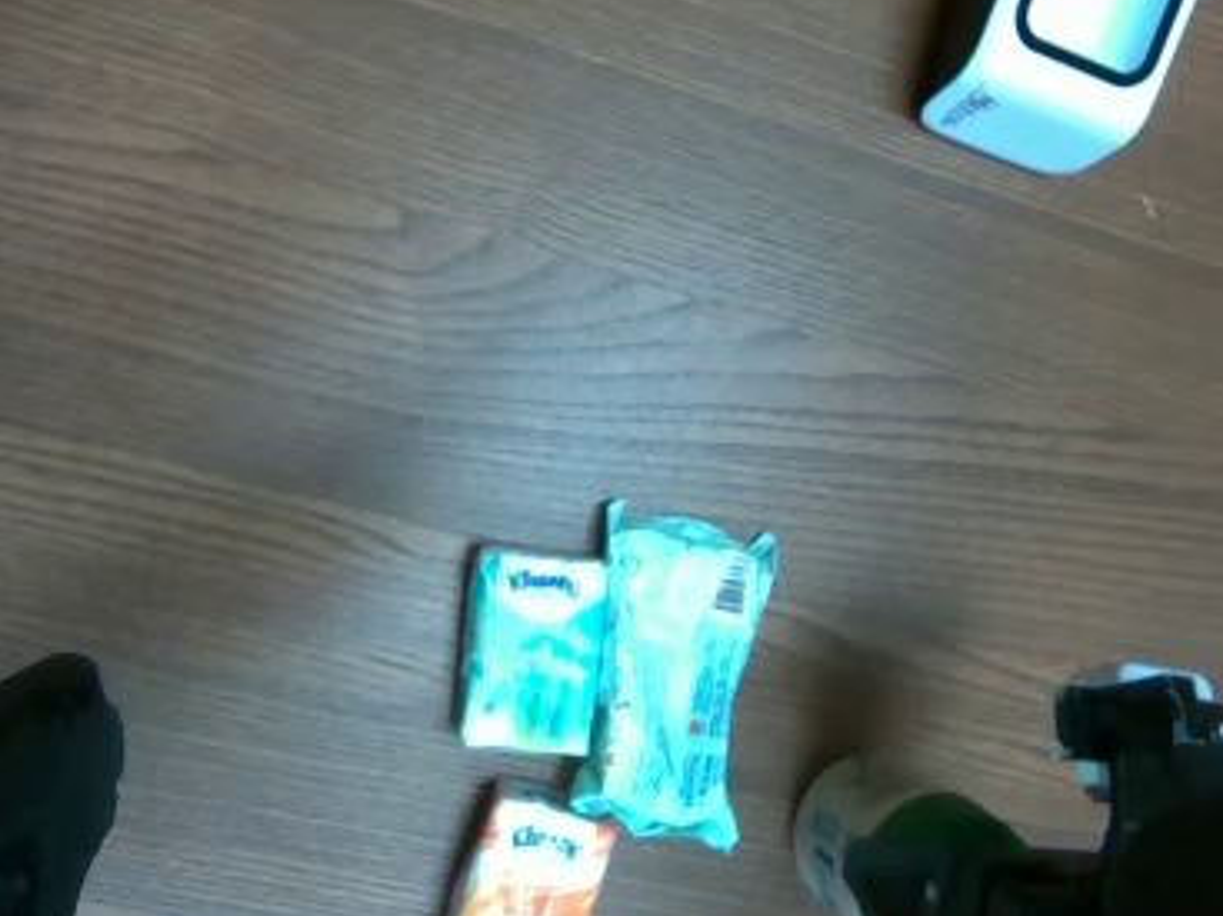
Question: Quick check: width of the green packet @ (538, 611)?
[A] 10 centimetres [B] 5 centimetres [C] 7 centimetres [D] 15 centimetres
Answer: [B]

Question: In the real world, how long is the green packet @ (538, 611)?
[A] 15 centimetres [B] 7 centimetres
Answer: [B]

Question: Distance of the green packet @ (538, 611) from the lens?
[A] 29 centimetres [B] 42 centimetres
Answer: [B]

